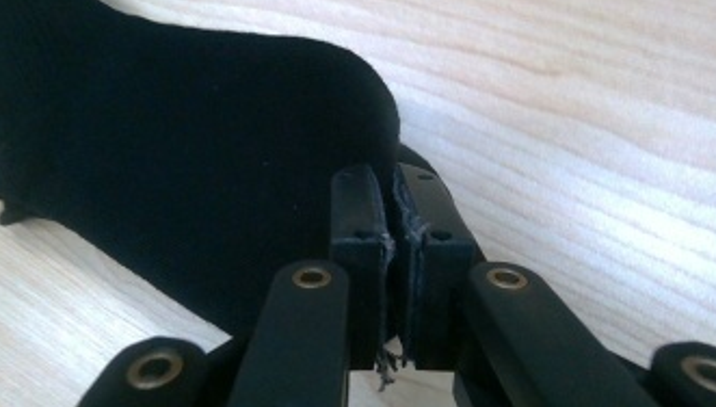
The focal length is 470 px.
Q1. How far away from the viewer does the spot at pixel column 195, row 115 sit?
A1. 18.4 centimeters.

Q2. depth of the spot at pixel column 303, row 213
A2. 16.7 centimeters.

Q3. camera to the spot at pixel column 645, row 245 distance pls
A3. 16.0 centimeters.

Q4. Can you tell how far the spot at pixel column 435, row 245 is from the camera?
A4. 7.7 centimeters.

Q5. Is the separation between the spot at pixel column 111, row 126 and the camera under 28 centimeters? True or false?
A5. True.

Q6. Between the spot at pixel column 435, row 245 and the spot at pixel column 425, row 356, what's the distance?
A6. 2.2 centimeters.

